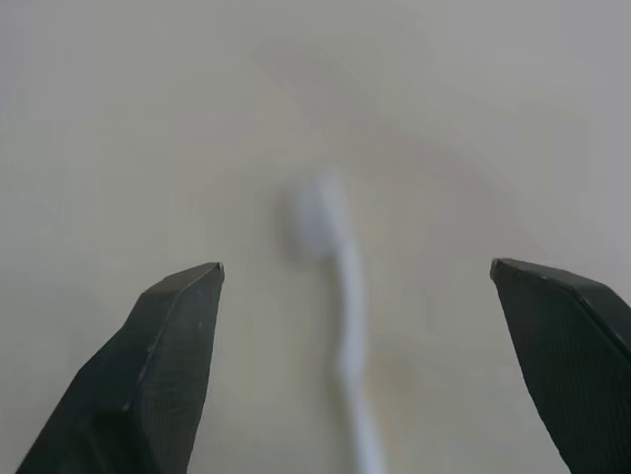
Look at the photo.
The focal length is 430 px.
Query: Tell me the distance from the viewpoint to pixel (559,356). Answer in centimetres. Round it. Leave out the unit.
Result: 7
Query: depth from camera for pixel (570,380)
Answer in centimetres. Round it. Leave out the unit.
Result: 7
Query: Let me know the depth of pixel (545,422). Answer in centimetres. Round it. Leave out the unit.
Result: 8
